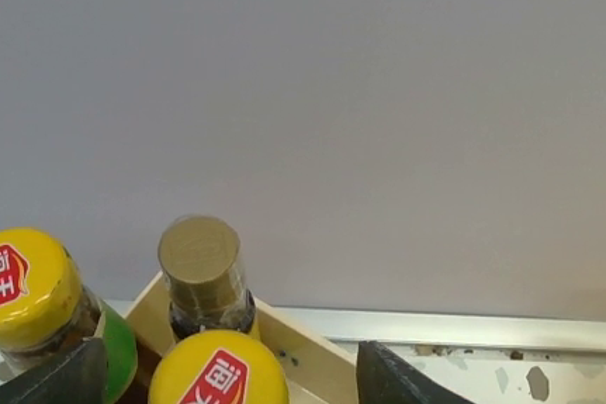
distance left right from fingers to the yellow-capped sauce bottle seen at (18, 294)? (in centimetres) left by 5.4 centimetres
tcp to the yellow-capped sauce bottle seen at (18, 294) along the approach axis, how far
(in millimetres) 7 millimetres
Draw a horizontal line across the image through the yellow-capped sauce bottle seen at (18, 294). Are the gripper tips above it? no
